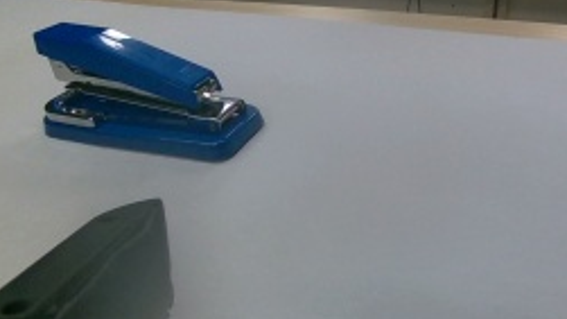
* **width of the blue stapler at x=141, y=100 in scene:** 57 millimeters
